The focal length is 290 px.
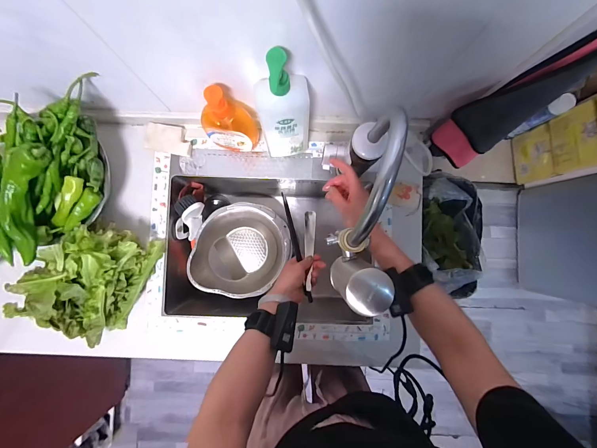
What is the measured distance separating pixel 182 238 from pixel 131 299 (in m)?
0.167

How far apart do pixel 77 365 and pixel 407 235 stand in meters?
1.165

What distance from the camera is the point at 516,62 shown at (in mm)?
421

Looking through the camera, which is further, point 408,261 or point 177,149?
point 177,149

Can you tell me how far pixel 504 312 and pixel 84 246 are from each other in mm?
1633

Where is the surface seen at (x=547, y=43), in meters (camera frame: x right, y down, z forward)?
(0.317, -0.230, 0.373)

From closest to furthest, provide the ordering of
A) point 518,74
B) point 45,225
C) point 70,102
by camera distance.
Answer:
point 518,74
point 70,102
point 45,225

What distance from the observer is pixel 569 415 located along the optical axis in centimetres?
123.9

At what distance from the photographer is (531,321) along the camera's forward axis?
1387mm

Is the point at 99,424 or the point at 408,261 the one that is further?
the point at 99,424

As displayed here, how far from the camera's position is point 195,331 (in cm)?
63.1

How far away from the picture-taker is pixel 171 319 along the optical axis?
63.5 centimetres

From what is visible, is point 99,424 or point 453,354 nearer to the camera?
point 453,354

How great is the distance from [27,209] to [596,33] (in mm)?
875

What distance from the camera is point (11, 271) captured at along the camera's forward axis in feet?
2.162

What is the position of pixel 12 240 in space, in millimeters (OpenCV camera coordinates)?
(-503, 30, 516)

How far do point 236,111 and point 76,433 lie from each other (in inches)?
49.22

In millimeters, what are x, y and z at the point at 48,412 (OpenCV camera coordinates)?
(-780, 591, 915)

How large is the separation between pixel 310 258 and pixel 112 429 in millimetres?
1319

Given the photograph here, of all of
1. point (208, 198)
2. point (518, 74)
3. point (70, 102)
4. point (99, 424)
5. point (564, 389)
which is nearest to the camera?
point (518, 74)

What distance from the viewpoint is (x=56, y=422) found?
0.937m

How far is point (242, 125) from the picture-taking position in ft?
1.924

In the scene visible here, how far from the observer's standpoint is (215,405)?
14.34 inches
